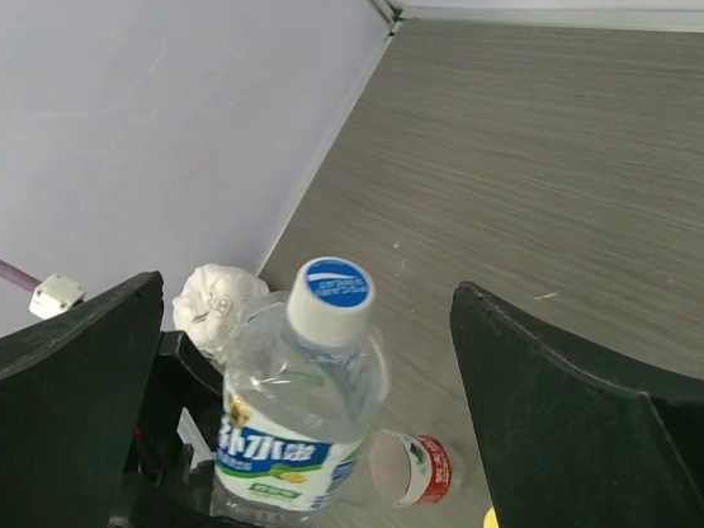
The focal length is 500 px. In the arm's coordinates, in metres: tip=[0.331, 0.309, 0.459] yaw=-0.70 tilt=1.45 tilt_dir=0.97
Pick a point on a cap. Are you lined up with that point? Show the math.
Cap: pixel (331, 295)
Spot straight below the gripper: (612, 447)
Gap right in the picture: about -0.011 m
Gap up in the picture: about 0.012 m
Picture right, in the arm's axes = (cos(yaw), sin(yaw)) = (cos(-0.70), sin(-0.70)) = (0.765, -0.644)
Picture up, in the arm's axes = (-sin(yaw), cos(yaw)) = (0.644, 0.765)
Move = gap right * picture right + gap up * picture up = -0.011 * (0.765, -0.644) + 0.012 * (0.644, 0.765) = (-0.001, 0.016) m
Goal = tip + move = (0.331, 0.309) + (-0.001, 0.016) = (0.330, 0.325) m
Length of the move = sqrt((-0.001)^2 + 0.016^2) = 0.016 m
Lined up (within 0.02 m)? 0.016 < 0.02, so yes
